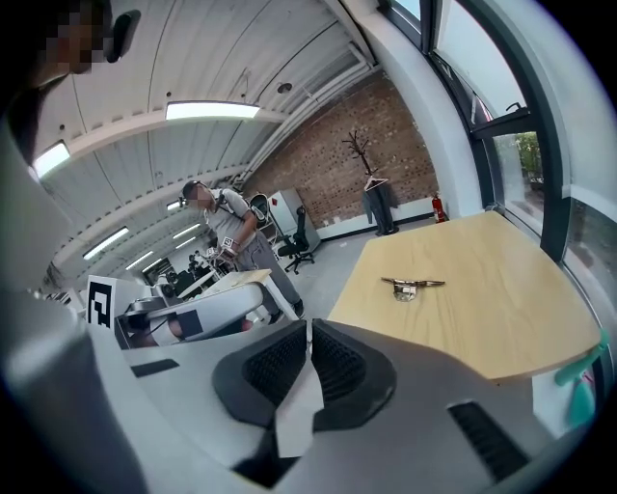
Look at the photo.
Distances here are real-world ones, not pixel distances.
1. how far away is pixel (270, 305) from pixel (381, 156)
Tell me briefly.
Between pixel (381, 156) and pixel (270, 305), the distance is 2.87 metres.
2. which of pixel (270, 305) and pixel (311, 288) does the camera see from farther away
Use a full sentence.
Measured from the camera, the farther of pixel (270, 305) and pixel (311, 288) is pixel (311, 288).
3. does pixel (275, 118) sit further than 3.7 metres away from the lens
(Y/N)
N
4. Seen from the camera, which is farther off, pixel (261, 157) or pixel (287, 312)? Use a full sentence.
Of pixel (261, 157) and pixel (287, 312), the more distant from the viewpoint is pixel (261, 157).
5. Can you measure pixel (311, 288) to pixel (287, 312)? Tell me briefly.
The distance from pixel (311, 288) to pixel (287, 312) is 1.06 metres.
